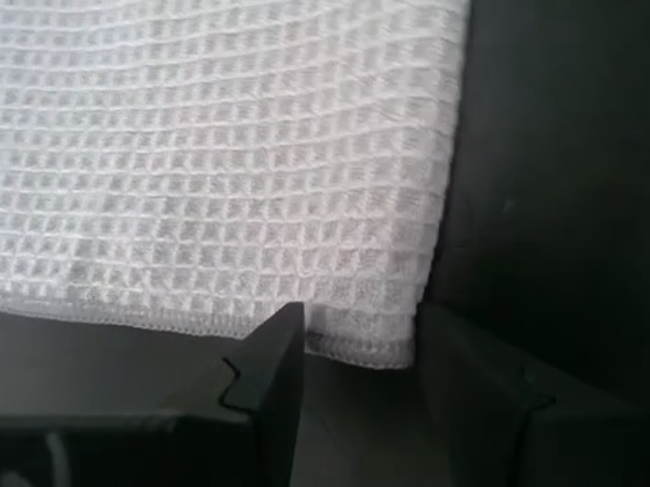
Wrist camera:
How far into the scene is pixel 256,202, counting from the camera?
About 126 millimeters.
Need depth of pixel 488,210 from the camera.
About 115 millimeters.
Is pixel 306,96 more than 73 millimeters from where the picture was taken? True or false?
True.
